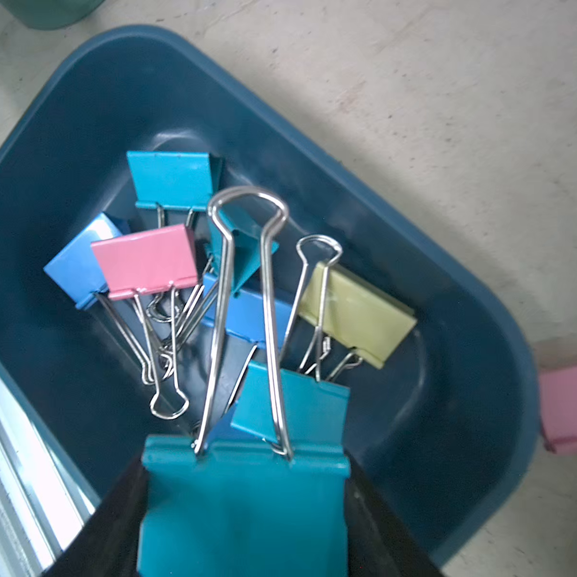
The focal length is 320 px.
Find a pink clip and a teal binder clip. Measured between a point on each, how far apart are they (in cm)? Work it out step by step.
Pink clip: pixel (145, 261), depth ≈ 17.5 cm
Teal binder clip: pixel (177, 179), depth ≈ 18.9 cm
Difference in the image plane ≈ 4.8 cm
Depth difference = 18.9 - 17.5 = 1.4 cm
Distance = √(difference in the image plane² + depth difference²) = √(4.8² + 1.4²) = 5.0 cm
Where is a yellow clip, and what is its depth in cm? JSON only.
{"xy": [370, 321], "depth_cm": 15.9}
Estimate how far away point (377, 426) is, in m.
0.174
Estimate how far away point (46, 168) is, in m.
0.177
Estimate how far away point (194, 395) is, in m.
0.196
